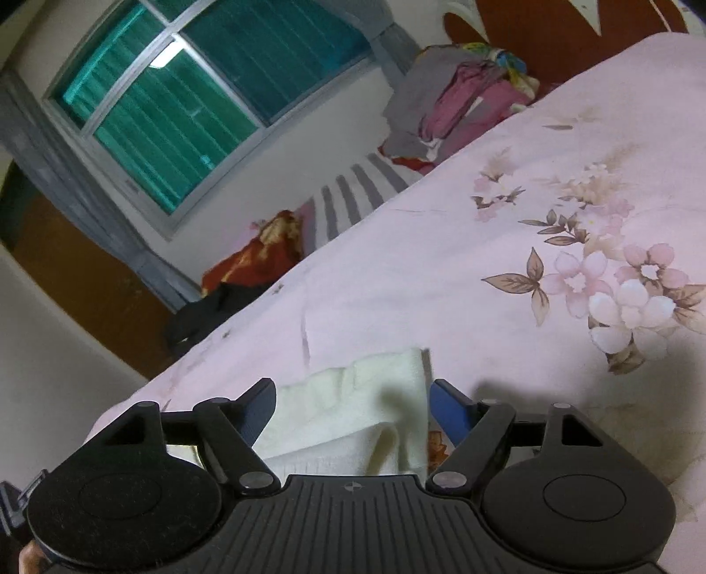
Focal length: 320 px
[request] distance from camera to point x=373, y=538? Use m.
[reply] Close to 0.04 meters.
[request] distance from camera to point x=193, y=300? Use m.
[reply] Close to 1.79 meters.
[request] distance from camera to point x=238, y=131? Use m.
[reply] Close to 1.51 meters.
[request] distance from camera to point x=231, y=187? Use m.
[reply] Close to 1.63 meters.
